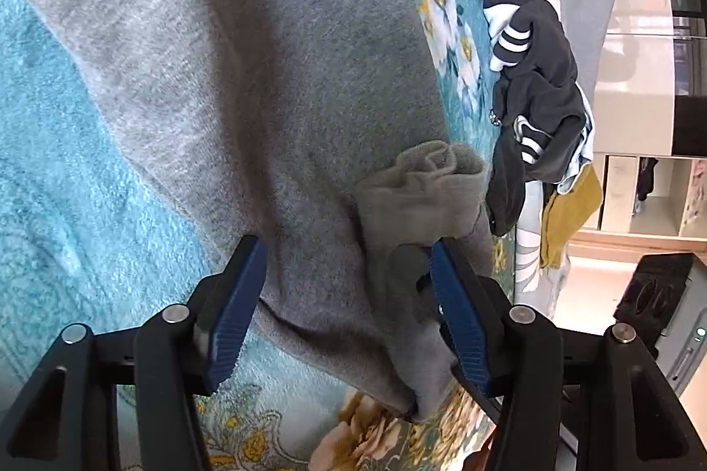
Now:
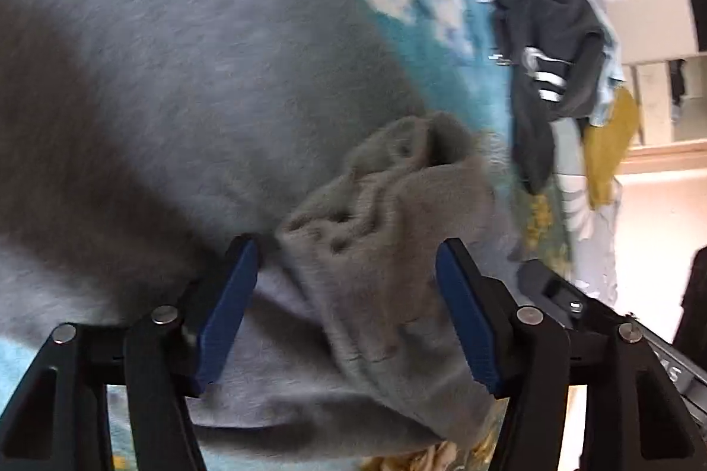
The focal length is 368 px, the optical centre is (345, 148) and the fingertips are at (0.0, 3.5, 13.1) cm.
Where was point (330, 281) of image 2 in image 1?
[387, 231]
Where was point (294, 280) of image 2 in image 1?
[359, 227]
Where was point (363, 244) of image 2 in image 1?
[410, 212]
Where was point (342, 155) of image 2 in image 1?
[395, 155]
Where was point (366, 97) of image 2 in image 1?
[416, 119]
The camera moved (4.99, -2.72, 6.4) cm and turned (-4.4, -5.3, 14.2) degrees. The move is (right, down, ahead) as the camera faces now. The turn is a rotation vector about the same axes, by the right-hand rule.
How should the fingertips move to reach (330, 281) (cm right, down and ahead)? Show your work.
In image 1: (387, 231)
Lens distortion: small
Corrected for the turn = (387, 231) rotated by (4.4, 5.3, -14.2) degrees = (437, 186)
Disparity in x = 437 - 330 = 107 px
Pixels from centre = 437 - 345 = 92 px
Depth = (focal length * move right - pixels from centre * move ahead) / disparity = (368 * 4.99 - 92 * 6.4) / 107 = (1836.32 - 588.8) / 107 = 1247.52 / 107 = 11.7 cm
Right of the camera ~ -0.5 cm
Down from the camera ~ 4.4 cm
Offset = (right, down, depth) - fingertips = (-0.5, 4.4, 11.7) - (0.0, 3.5, 13.1) = (-0.5, 0.9, -1.4) cm
Is that point where the fingertips would close? yes
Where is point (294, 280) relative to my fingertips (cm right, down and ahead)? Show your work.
In image 1: (359, 227)
Lens distortion: small
Corrected for the turn = (359, 227) rotated by (4.4, 5.3, -14.2) degrees = (408, 189)
Disparity in x = 408 - 294 = 114 px
Pixels from centre = 408 - 345 = 63 px
Depth = (focal length * move right - pixels from centre * move ahead) / disparity = (368 * 4.99 - 63 * 6.4) / 114 = (1836.32 - 403.2) / 114 = 1433.12 / 114 = 12.6 cm
Right of the camera ~ -1.8 cm
Down from the camera ~ 4.7 cm
Offset = (right, down, depth) - fingertips = (-1.8, 4.7, 12.6) - (0.0, 3.5, 13.1) = (-1.8, 1.2, -0.5) cm
Is that point where the fingertips would close? maybe
